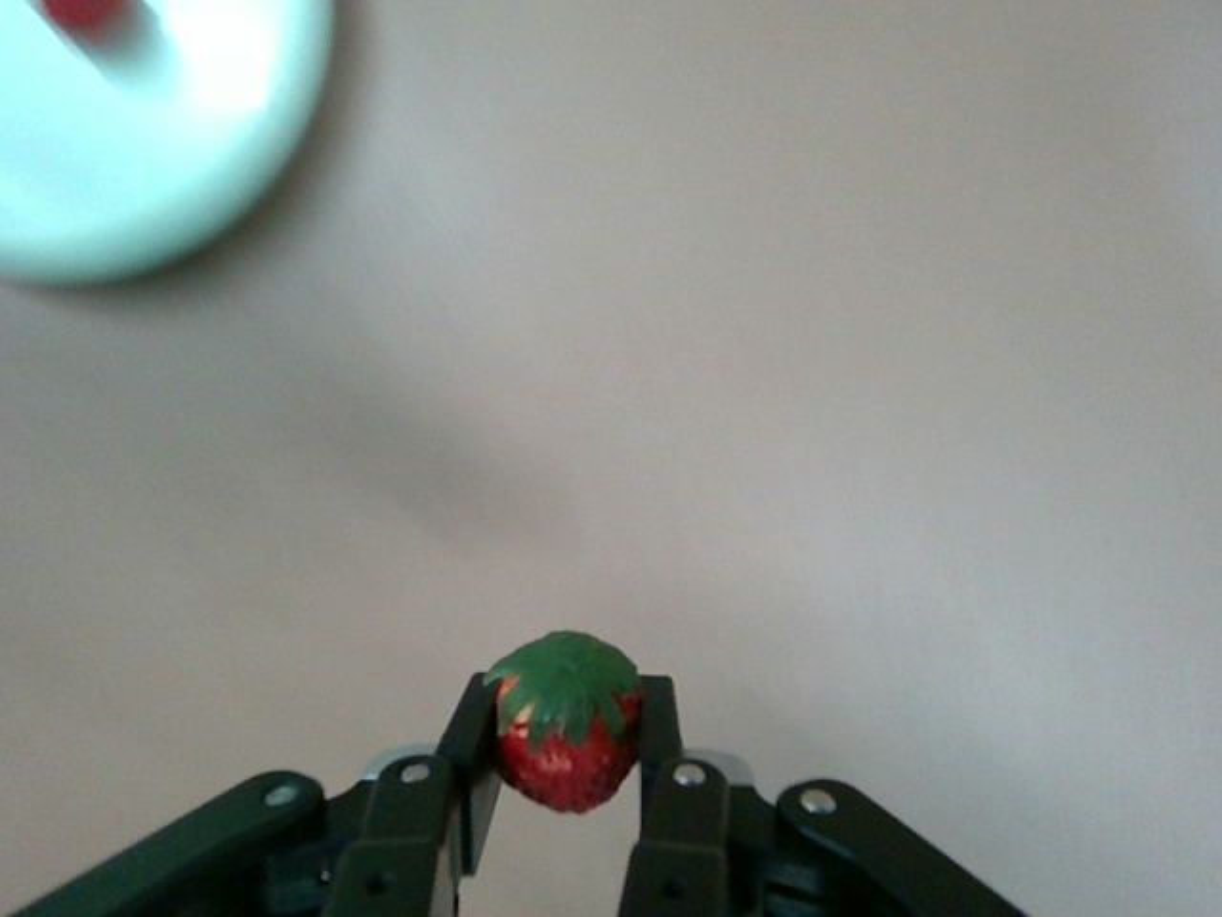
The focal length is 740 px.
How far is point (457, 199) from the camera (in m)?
0.28
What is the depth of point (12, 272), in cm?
26.0
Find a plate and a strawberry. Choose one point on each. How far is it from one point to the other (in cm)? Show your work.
Plate: at (146, 132), depth ≈ 27.2 cm
Strawberry: at (569, 688), depth ≈ 13.9 cm
Difference in the image plane ≈ 23.4 cm
Depth difference = 27.2 − 13.9 = 13.3 cm
Straight-line distance = √(difference in the image plane² + depth difference²) = √(23.4² + 13.3²) = 26.9 cm
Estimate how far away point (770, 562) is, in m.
0.29
